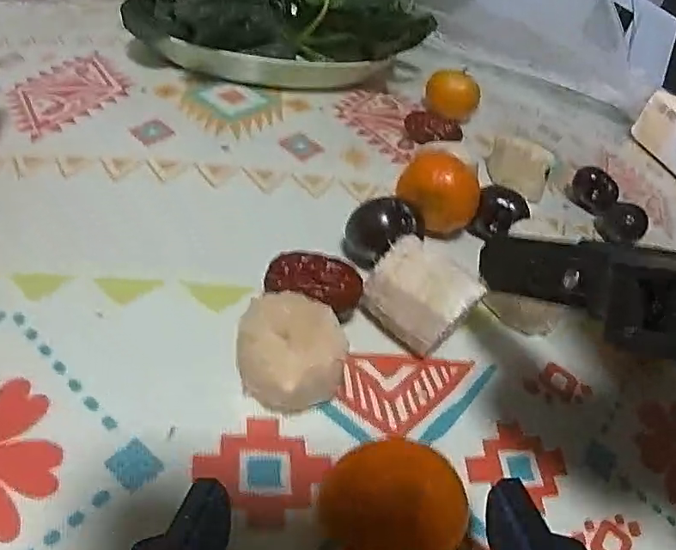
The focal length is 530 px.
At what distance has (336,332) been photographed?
149mm

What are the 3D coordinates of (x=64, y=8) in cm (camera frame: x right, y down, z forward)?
(-21.6, -22.0, 34.3)

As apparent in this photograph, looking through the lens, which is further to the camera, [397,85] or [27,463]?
[397,85]

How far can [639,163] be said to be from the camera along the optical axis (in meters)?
0.379

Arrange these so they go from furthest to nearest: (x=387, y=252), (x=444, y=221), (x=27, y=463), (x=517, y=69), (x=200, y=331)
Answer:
(x=517, y=69) > (x=444, y=221) > (x=387, y=252) > (x=200, y=331) > (x=27, y=463)

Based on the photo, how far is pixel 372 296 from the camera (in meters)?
0.169

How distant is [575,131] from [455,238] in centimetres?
22.5

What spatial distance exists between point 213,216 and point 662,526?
202 millimetres

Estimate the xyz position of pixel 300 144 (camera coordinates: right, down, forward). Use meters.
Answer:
(-0.018, -0.064, 0.252)

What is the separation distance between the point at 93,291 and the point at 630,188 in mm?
342

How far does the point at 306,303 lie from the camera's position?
6.04 inches

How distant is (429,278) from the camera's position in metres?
0.163

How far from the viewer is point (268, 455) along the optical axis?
135mm

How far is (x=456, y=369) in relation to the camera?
0.568ft

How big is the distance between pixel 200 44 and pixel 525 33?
0.299 metres

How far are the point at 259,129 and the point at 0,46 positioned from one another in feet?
0.692

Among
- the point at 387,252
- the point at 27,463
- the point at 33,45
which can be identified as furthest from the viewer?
the point at 33,45

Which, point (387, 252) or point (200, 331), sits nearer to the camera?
point (200, 331)

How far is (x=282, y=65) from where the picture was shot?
0.894ft

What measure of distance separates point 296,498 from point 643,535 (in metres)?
0.119

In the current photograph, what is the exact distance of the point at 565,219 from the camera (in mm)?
269

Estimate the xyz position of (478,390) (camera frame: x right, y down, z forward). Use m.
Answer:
(0.047, 0.038, 0.169)

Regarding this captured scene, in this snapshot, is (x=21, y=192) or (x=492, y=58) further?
(x=492, y=58)
